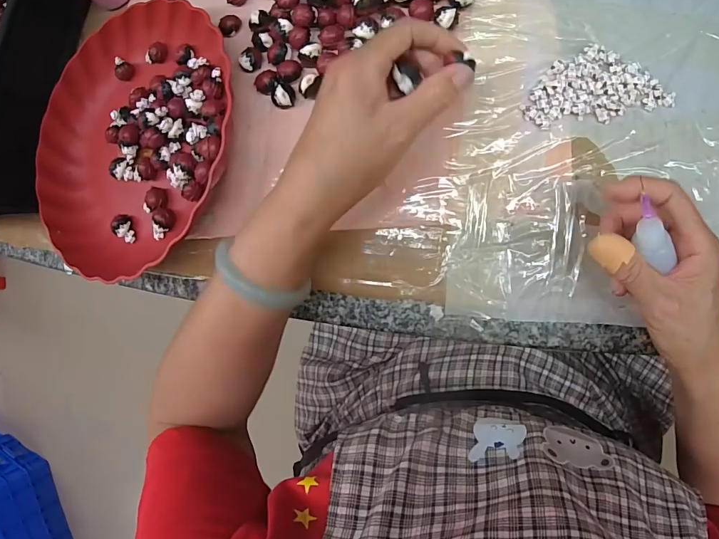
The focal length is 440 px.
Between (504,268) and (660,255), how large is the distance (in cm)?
11.8

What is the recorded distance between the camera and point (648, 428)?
375 millimetres

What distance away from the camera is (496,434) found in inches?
9.55

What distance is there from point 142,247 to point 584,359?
0.43 meters

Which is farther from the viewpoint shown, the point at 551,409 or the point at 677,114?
the point at 551,409

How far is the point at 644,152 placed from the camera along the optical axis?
0.27m

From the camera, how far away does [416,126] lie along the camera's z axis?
225 mm

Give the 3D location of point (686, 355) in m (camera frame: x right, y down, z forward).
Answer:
(0.189, 0.055, 0.202)

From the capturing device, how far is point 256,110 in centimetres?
34.1

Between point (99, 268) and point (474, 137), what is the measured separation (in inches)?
13.89

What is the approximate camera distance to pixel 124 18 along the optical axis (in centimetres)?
33.2

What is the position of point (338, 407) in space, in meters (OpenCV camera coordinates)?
(-0.023, 0.135, 0.417)

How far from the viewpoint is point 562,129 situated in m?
0.28

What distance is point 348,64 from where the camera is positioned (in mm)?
219

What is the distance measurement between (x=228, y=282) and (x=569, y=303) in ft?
0.78

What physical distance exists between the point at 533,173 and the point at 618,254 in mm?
104

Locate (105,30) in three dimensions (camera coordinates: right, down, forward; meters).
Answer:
(-0.266, -0.226, 0.334)

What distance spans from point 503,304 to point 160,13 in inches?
15.60

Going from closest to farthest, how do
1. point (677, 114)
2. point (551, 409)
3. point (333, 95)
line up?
point (333, 95) → point (677, 114) → point (551, 409)

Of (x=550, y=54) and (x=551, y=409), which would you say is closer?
(x=550, y=54)

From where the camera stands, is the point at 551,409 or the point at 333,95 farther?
the point at 551,409

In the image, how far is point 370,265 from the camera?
0.33 m

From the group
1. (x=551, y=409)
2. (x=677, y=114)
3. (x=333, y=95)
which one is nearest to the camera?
(x=333, y=95)
